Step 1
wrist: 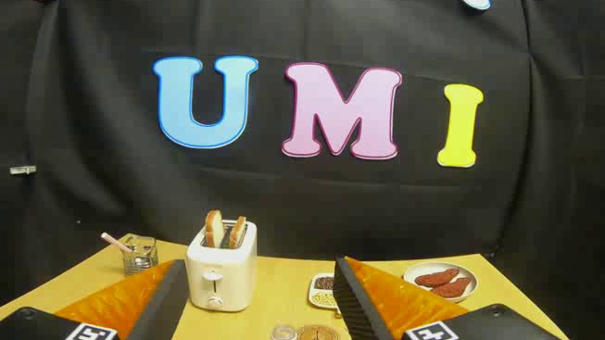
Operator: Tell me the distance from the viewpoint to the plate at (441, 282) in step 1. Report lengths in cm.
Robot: 65.8
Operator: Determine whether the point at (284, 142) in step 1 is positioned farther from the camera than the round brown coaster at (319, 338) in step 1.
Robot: Yes.
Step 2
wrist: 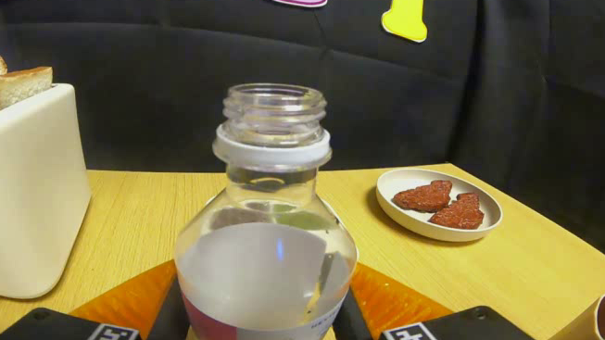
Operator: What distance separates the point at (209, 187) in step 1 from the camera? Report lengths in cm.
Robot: 87.4
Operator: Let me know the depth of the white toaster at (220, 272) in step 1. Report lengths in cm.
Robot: 51.7
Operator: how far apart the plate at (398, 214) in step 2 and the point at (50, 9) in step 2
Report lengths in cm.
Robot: 63.7
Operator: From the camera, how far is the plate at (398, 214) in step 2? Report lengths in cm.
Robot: 35.2
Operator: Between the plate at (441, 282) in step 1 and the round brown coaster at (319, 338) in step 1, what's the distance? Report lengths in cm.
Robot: 35.7
